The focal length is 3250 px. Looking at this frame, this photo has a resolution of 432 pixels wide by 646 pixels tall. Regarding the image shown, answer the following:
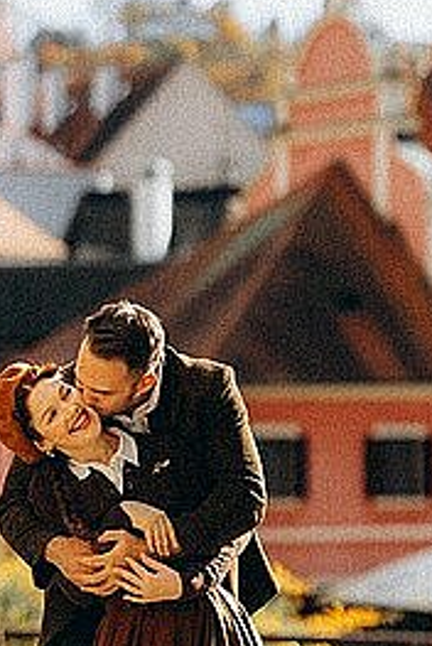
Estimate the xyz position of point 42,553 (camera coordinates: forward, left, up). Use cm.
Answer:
(800, 43, -57)

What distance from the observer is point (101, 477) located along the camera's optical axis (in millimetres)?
7993

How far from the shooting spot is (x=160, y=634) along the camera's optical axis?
7.87 metres

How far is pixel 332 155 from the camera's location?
5029 centimetres

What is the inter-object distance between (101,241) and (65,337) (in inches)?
916

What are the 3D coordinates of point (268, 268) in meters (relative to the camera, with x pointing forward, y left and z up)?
(47.66, -0.77, 0.79)

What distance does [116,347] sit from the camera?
25.6ft

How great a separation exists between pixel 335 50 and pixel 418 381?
6676 millimetres

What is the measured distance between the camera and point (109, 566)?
785cm

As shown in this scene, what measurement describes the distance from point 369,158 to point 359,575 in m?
7.49

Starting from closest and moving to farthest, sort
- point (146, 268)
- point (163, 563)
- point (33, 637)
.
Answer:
1. point (163, 563)
2. point (33, 637)
3. point (146, 268)

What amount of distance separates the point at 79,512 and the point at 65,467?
12cm

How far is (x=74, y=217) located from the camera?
75.0 meters

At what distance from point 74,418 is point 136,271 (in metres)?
53.2

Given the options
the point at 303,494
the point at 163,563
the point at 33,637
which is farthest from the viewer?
the point at 303,494

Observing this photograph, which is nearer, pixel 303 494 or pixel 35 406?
pixel 35 406

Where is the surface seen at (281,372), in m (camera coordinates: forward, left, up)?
(46.09, -0.92, -0.70)

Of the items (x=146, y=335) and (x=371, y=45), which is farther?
(x=371, y=45)

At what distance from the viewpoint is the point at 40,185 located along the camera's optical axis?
261 feet

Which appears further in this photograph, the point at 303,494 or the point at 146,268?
the point at 146,268

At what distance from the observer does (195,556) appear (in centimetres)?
785

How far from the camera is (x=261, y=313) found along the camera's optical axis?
46.9 meters

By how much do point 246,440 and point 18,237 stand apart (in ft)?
211
